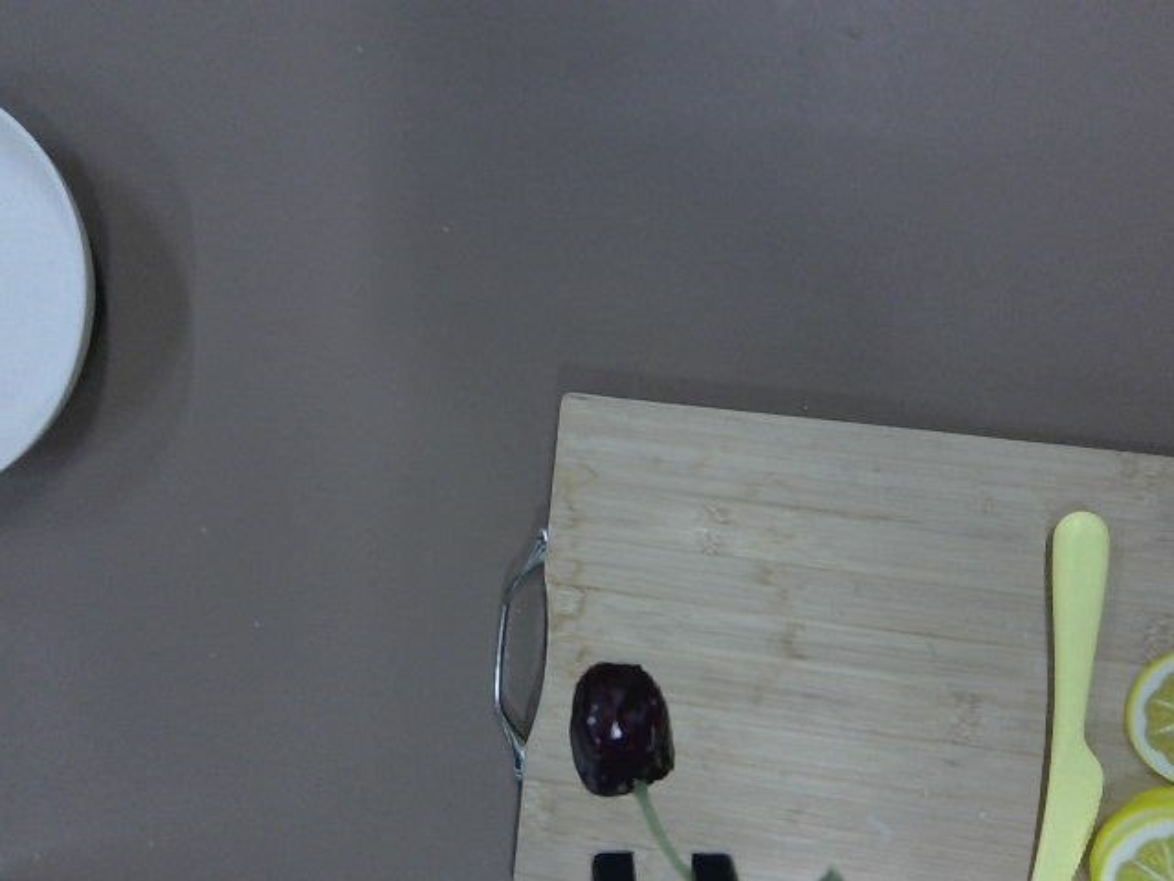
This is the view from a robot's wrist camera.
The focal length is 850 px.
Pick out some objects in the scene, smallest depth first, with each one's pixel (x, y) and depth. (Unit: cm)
yellow lemon slice: [1119, 832], 35.4 cm
yellow plastic knife: [1081, 542], 35.5 cm
wooden cutting board: [842, 630], 36.9 cm
white plate: [46, 278], 40.8 cm

